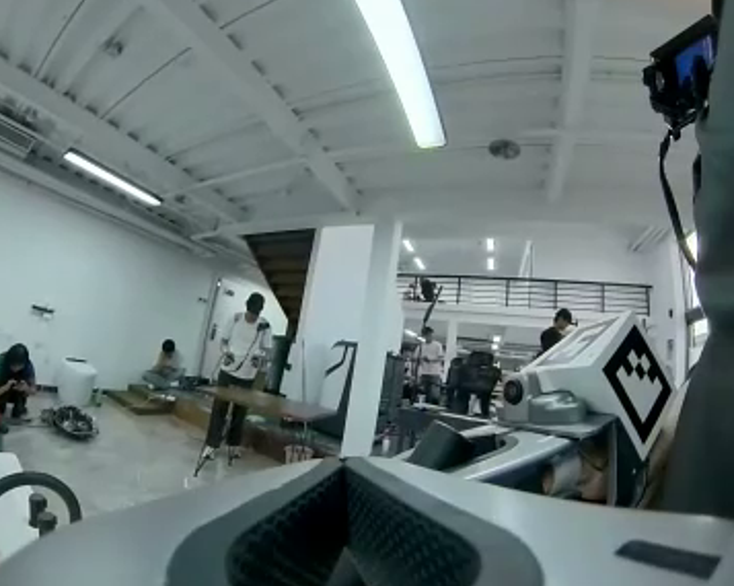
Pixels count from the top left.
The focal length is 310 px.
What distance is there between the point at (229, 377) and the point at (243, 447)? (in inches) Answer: It's about 36.6 inches.
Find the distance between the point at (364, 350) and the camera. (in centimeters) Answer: Roughly 295.1 centimeters from the viewpoint.
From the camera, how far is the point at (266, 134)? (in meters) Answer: That's 2.511 meters.
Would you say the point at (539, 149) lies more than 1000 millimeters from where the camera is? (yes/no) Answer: Yes.
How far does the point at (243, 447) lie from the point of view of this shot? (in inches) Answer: Its depth is about 120.5 inches.
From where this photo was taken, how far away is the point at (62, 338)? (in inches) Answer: About 117.9 inches from the camera.
